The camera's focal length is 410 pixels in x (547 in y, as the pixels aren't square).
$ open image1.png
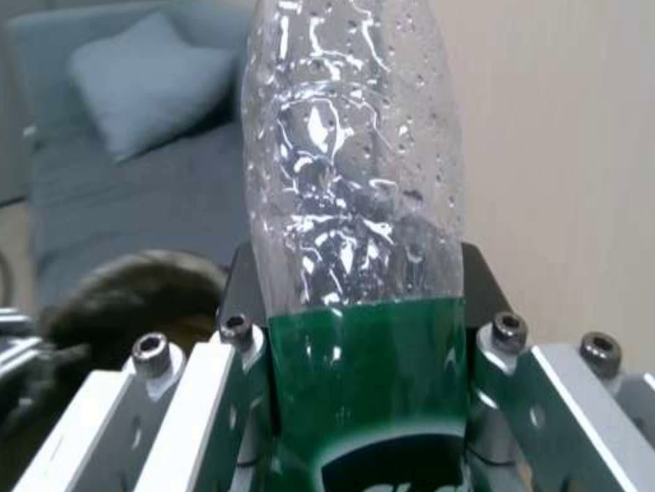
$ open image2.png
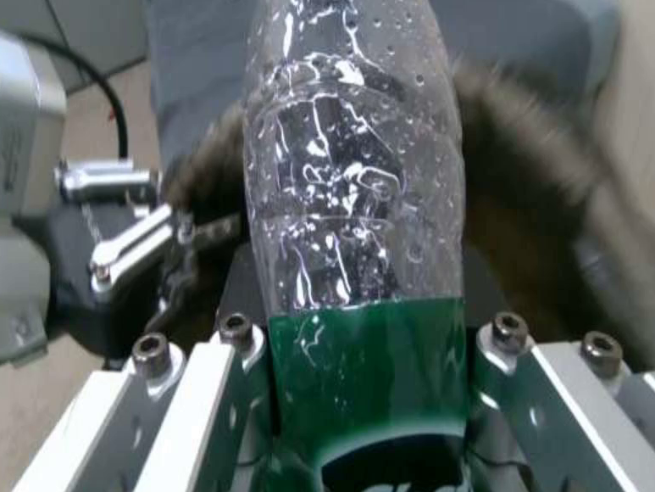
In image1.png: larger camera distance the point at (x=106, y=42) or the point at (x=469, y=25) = The point at (x=106, y=42).
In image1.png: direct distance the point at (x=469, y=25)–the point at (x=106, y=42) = 1427 mm.
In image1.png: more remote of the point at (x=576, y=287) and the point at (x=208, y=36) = The point at (x=208, y=36).
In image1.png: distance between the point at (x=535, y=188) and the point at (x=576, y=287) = 143 mm.
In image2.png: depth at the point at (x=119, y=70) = 1714 mm.
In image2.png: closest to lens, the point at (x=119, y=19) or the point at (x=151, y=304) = The point at (x=151, y=304).
